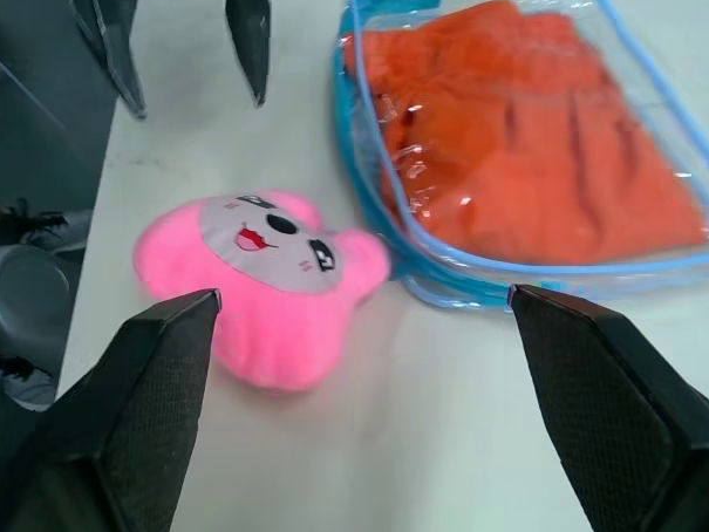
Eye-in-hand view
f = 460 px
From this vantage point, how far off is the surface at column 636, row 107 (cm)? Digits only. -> 31.2
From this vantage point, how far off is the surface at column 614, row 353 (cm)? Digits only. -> 6.9
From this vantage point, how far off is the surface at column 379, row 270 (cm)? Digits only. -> 20.4
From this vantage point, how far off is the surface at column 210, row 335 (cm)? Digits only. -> 9.7
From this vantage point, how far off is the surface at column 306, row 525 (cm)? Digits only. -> 17.4
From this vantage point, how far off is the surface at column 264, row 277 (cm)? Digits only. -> 17.3
